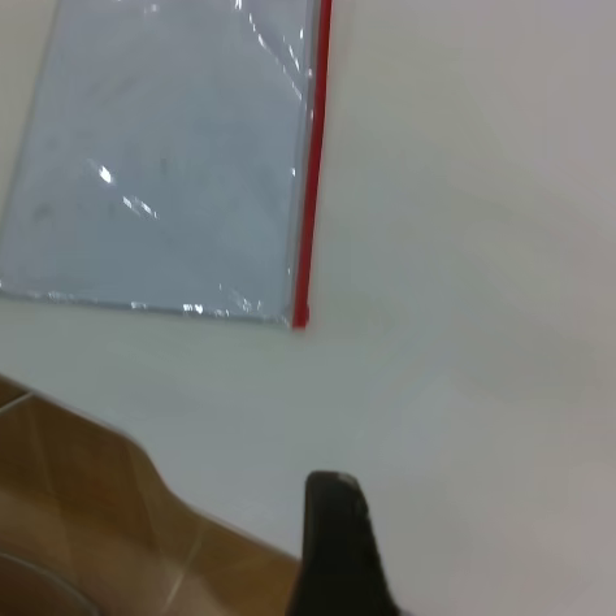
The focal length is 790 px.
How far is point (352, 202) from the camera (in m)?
0.581
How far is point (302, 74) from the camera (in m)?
0.626
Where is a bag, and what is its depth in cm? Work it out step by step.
Pixel: (176, 161)
Edges: (22, 136), (318, 161)
Size in the image = √((318 − 22)² + (161 − 136)²) = 297 px
True size ≈ 23.1 cm
Distance = focal length × true size / size in the image = 790 × 23.1 / 297 = 61.4 cm
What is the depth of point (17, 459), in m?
1.263
